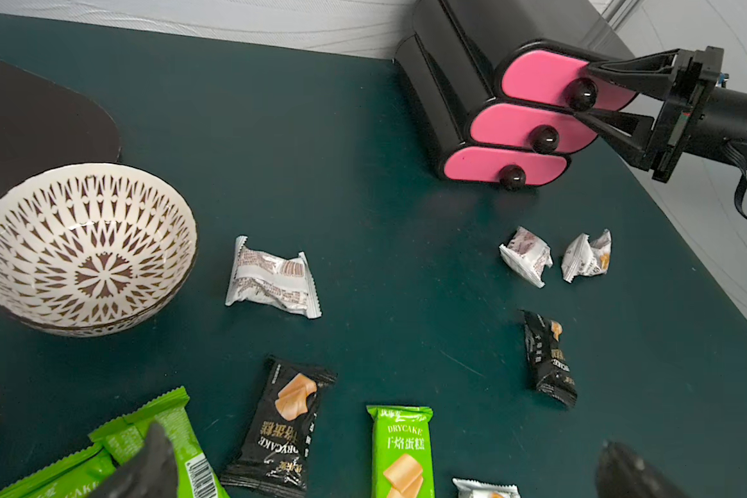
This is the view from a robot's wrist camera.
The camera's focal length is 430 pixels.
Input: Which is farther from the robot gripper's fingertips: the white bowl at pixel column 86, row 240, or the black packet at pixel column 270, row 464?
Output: the white bowl
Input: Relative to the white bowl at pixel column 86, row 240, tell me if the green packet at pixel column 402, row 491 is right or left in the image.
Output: right
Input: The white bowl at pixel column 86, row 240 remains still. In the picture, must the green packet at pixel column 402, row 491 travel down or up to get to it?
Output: up
